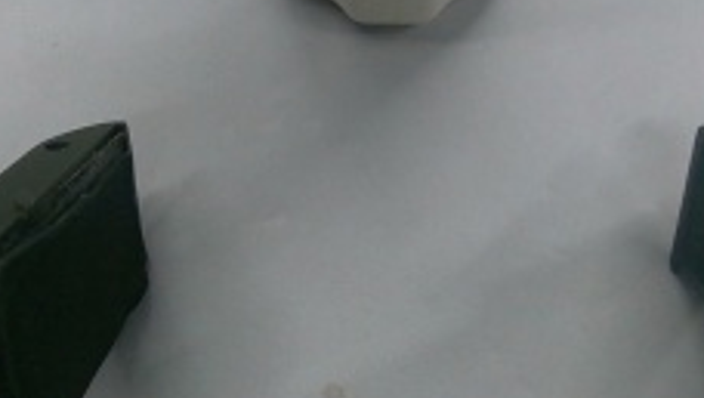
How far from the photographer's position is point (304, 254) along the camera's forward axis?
0.339ft

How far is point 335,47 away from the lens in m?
0.117

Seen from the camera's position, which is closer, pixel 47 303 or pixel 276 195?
pixel 47 303

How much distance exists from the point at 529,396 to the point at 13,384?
66mm

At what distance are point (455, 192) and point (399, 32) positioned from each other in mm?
32

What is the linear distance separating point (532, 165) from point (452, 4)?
0.112 ft

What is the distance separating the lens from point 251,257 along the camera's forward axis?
4.06 inches

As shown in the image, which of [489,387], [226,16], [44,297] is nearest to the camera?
[44,297]

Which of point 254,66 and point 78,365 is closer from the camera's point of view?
point 78,365

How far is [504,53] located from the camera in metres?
0.117

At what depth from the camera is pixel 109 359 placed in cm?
9.7

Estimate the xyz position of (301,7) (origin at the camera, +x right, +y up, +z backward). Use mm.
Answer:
(-9, 35, -120)

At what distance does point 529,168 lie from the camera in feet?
0.356

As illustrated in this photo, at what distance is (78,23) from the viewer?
0.390 feet

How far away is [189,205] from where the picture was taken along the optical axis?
0.106 meters

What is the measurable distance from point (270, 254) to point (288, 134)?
0.021 m

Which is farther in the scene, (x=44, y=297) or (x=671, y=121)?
(x=671, y=121)

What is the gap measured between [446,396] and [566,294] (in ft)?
0.079

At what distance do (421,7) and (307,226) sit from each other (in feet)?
0.138

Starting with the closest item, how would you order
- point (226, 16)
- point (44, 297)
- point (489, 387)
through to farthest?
1. point (44, 297)
2. point (489, 387)
3. point (226, 16)

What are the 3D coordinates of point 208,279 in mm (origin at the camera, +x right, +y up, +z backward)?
(-21, -12, -102)

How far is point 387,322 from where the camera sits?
3.91 inches

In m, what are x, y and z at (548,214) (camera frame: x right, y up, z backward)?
(0.031, -0.002, -0.106)
